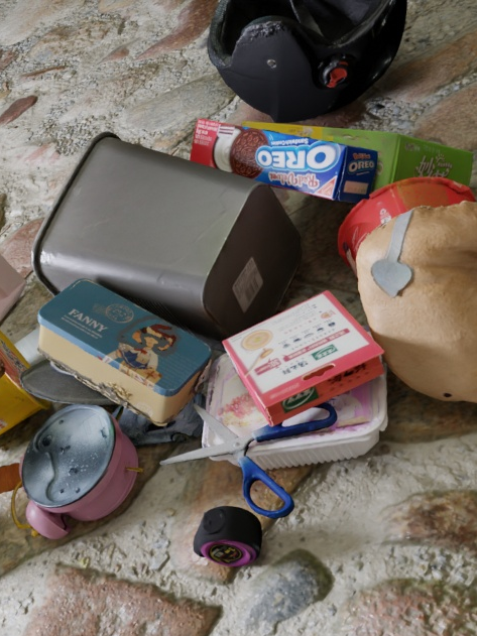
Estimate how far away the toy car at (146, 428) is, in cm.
98.1
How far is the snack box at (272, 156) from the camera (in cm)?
96.5
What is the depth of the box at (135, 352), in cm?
93.8
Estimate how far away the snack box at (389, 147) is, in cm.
102.6
